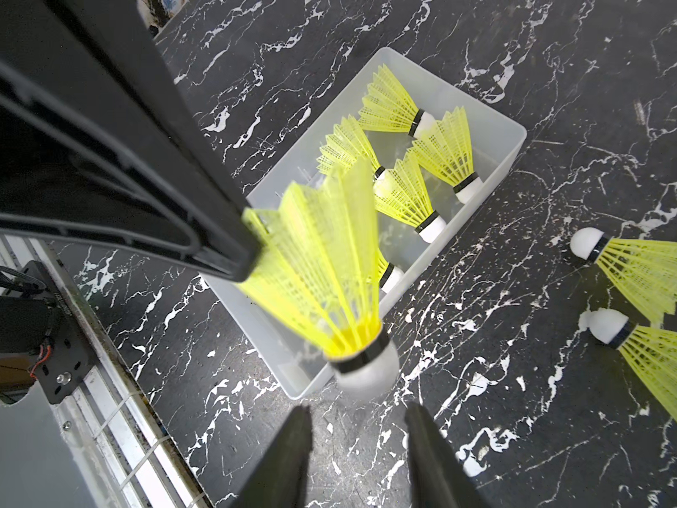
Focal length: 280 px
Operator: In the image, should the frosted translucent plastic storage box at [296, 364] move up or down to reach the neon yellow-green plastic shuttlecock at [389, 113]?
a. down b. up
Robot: b
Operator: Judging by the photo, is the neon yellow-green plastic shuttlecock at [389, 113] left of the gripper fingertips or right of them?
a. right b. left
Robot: a
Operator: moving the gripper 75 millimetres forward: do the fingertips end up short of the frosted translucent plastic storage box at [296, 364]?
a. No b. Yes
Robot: b
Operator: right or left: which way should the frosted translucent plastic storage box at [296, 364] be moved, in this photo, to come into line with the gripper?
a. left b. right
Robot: b
